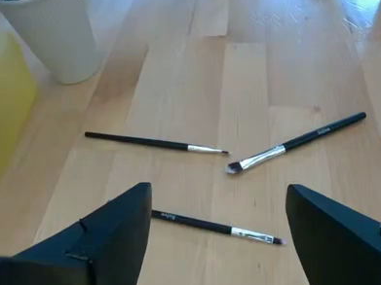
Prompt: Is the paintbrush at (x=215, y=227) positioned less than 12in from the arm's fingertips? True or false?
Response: true

